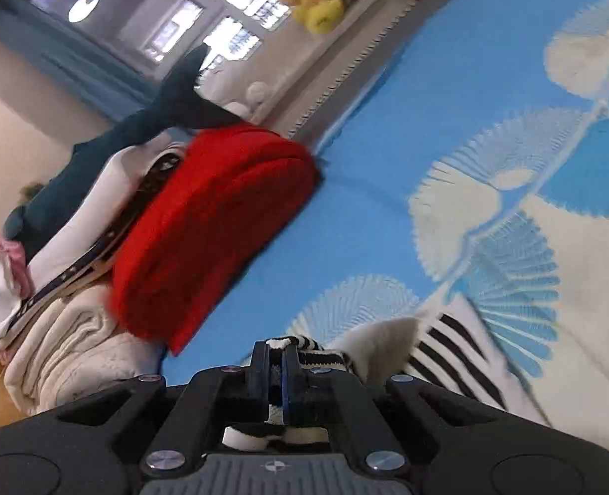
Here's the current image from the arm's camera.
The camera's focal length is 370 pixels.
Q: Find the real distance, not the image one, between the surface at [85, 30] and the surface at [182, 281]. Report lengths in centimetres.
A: Straight line: 182.7 centimetres.
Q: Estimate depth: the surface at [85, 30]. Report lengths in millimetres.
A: Roughly 1594 millimetres.
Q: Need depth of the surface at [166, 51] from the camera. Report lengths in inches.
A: About 69.4 inches from the camera.
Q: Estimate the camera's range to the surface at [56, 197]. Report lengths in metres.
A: Roughly 0.869 metres.
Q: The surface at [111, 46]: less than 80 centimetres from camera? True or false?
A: False
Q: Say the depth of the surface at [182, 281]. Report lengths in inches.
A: Its depth is about 31.1 inches.
